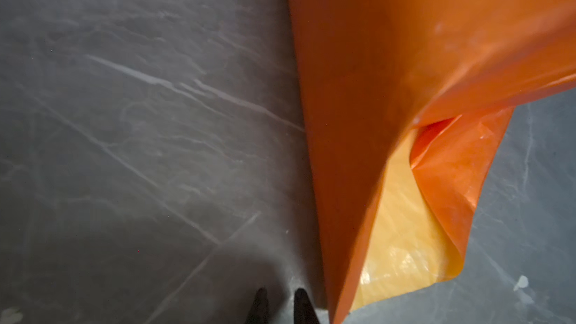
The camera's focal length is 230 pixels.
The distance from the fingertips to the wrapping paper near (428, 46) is 93 millimeters.
